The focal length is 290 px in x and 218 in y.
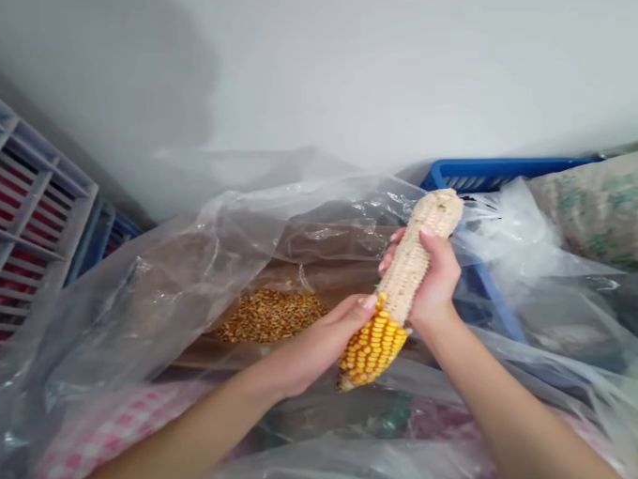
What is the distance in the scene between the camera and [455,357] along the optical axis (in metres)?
0.224

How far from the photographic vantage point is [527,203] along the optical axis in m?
0.449

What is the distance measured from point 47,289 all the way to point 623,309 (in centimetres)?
64.5

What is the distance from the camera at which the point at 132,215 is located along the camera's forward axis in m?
0.655

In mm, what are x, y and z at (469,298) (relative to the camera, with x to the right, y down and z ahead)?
(199, 102, 372)

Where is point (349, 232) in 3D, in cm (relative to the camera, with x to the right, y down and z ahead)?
(4.7, -1.4, 44.3)

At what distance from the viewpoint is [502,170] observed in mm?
541

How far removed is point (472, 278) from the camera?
379mm

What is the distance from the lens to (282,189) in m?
0.292

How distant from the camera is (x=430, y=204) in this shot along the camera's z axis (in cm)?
24.5

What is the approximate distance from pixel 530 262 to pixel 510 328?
0.131 m

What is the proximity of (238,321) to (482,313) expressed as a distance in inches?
20.92

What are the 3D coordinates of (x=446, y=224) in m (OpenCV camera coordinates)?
(0.107, -0.017, 0.238)

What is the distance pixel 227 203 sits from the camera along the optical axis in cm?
26.5

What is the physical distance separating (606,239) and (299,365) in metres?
0.470

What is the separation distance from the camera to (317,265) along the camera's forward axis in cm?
63.6
